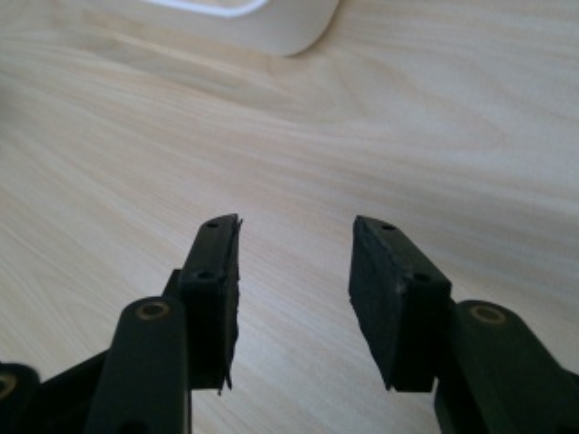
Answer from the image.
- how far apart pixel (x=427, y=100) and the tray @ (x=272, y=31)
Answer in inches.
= 2.8
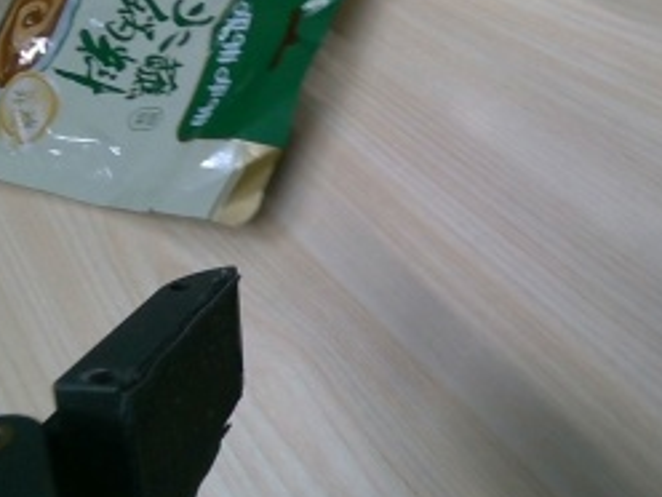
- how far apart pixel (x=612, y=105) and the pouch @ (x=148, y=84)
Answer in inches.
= 6.4
